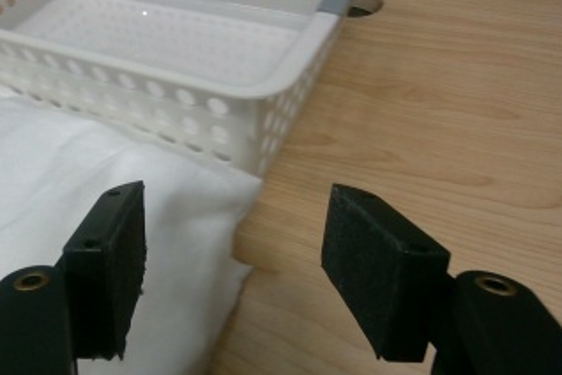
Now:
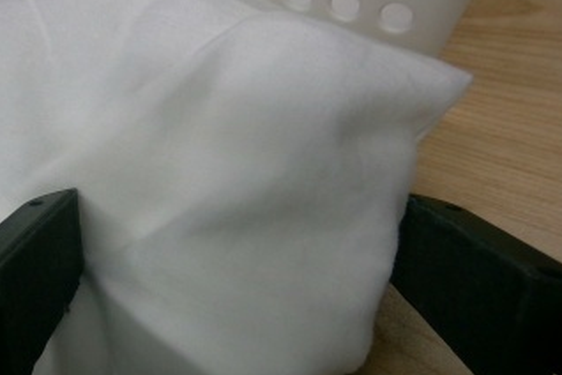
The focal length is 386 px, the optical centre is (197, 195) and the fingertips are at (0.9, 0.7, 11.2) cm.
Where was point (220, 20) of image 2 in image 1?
[113, 146]
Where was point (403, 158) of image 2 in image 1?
[226, 232]
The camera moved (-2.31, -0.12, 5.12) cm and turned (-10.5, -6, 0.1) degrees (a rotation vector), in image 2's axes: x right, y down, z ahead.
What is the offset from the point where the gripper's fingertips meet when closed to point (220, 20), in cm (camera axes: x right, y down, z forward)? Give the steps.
Same point in image 1: (113, 146)
Lens distortion: small
Without the rotation = (113, 146) rotated by (10.5, 6, -0.1) degrees = (152, 73)
Shift in x = 152 − 220 = -68 px
Pixels from centre = 152 − 197 = -45 px
Depth = (focal length × move right − pixels from centre × move ahead) / shift = (386 × (-2.31) − (-45) × 5.12) / (-68) = (-891.66 − (-230.4)) / (-68) = -661.26 / (-68) = 9.7 cm
Right of the camera = (x − centre x) × depth / focal length = (220 − 197) × 9.7 / 386 = 0.6 cm
Down from the camera = (y − centre y) × depth / focal length = (20 − 195) × 9.7 / 386 = -4.4 cm
Offset = (right, down, depth) − fingertips = (0.6, -4.4, 9.7) − (0.9, 0.7, 11.2) = (-0.3, -5.1, -1.5) cm
Is that point where the fingertips would close? no
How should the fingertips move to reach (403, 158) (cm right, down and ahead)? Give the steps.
Same point in image 1: (226, 232)
Lens distortion: small
Without the rotation = (226, 232) rotated by (10.5, 6, -0.1) degrees = (267, 161)
Shift in x = 267 − 403 = -136 px
Pixels from centre = 267 − 197 = 70 px
Depth = (focal length × move right − pixels from centre × move ahead) / shift = (386 × (-2.31) − 70 × 5.12) / (-136) = (-891.66 − 358.4) / (-136) = -1250.06 / (-136) = 9.2 cm
Right of the camera = (x − centre x) × depth / focal length = (403 − 197) × 9.2 / 386 = 4.9 cm
Down from the camera = (y − centre y) × depth / focal length = (158 − 195) × 9.2 / 386 = -0.9 cm
Offset = (right, down, depth) − fingertips = (4.9, -0.9, 9.2) − (0.9, 0.7, 11.2) = (4.0, -1.6, -2.0) cm
Is that point where the fingertips would close? no
